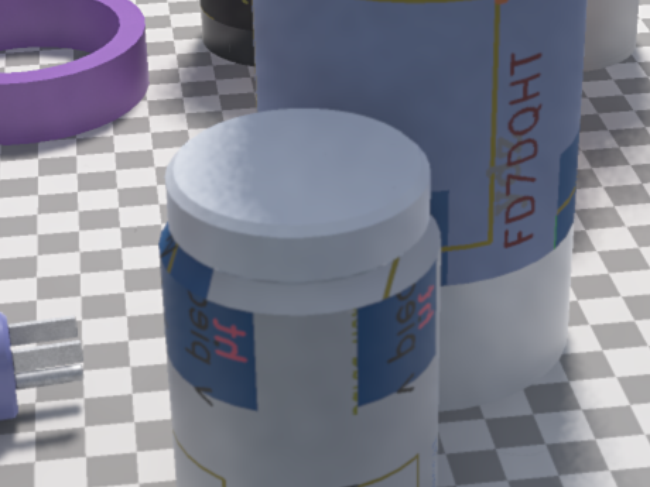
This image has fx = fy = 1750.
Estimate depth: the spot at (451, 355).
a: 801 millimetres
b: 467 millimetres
b: 467 millimetres
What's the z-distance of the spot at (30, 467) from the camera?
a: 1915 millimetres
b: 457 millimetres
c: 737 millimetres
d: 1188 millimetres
b: 457 millimetres
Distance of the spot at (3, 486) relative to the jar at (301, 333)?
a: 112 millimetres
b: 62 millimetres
a: 112 millimetres
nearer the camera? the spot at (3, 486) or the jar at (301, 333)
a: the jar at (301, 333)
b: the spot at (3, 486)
a: the jar at (301, 333)
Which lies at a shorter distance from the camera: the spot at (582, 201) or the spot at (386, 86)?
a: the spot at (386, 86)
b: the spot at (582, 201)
a: the spot at (386, 86)
